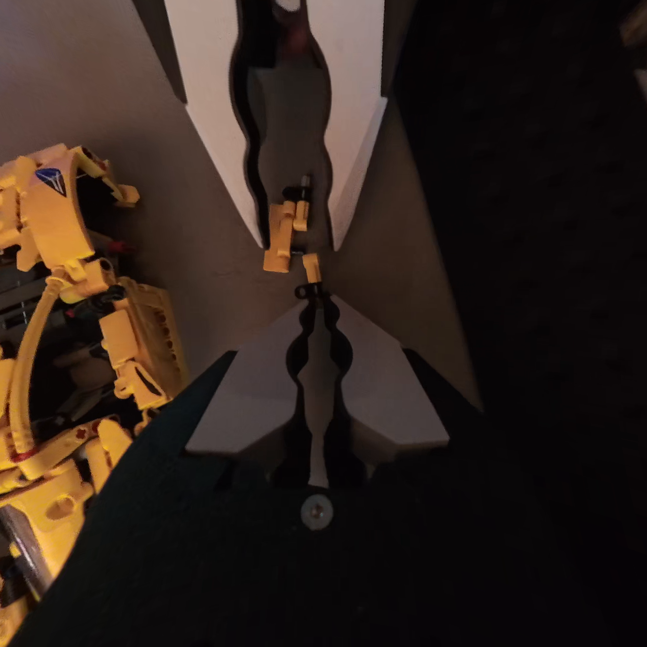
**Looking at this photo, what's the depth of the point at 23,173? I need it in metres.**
The point at 23,173 sits about 0.141 metres away.

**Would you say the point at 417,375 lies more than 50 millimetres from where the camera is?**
Yep

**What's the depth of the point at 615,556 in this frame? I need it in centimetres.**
That's 11.5 centimetres.

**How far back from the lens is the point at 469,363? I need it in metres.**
Close to 0.145 metres.

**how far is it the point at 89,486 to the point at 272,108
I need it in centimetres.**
It's about 21.8 centimetres.

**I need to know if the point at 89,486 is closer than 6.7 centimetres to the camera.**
Nope

